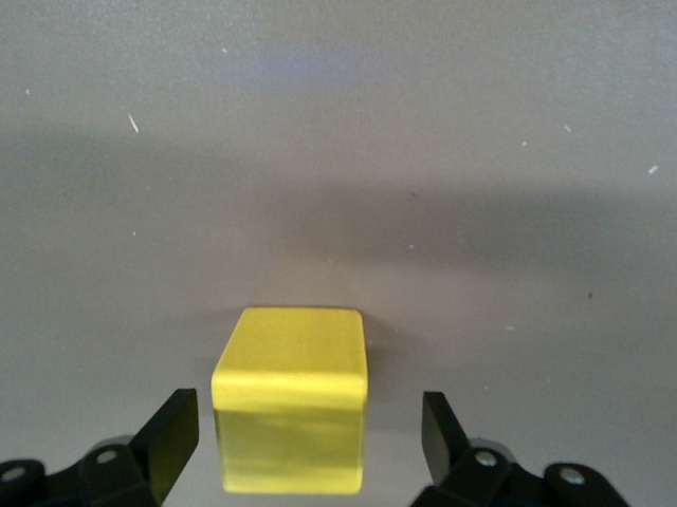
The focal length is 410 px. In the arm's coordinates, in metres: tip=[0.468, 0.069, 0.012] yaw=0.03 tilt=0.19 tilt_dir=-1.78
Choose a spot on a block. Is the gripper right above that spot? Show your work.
Block: at (291, 407)
Going straight down, the gripper lands at: (314, 403)
Error right in the image ≈ -0.003 m
Error up in the image ≈ 0.025 m
Image right, in the arm's axes = (cos(yaw), sin(yaw)) = (cos(0.03), sin(0.03)) = (1.000, 0.030)
Image up, in the arm's axes = (-sin(yaw), cos(yaw)) = (-0.030, 1.000)
Move = error right · image right + error up · image up = -0.003 · (1.000, 0.030) + 0.025 · (-0.030, 1.000) = (-0.004, 0.025) m
Target = tip + move = (0.468, 0.069) + (-0.004, 0.025) = (0.464, 0.094) m
Distance to move = √((-0.004)² + 0.025²) = 0.025 m
Lined up (within 0.02 m)? 0.025 ≥ 0.02, so no
